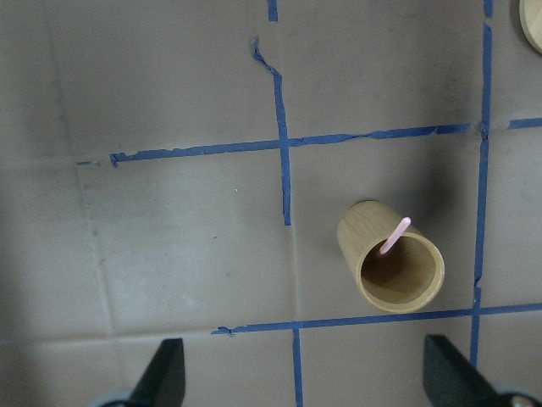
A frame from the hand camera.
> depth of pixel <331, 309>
Estimated at 51.5 cm.
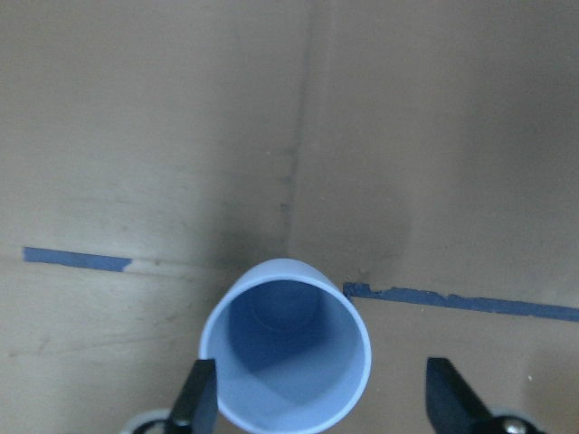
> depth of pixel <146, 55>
Estimated at 27.7 cm.
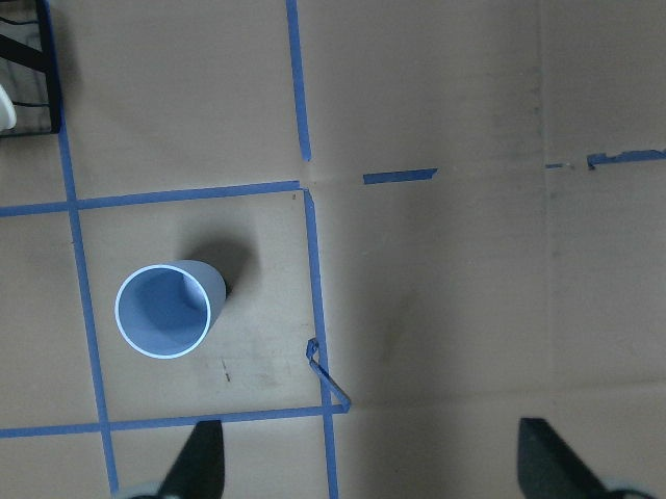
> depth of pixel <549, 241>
Estimated at 48.6 cm.
